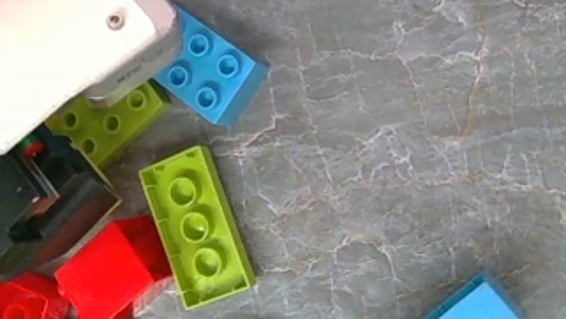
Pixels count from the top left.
> Measured horizontally, which side edge of the photo is a shorter distance from the green brick at 184,189: left or right?
left
> If you had to point to where the green brick at 184,189 is, would you point right or left of centre?
left
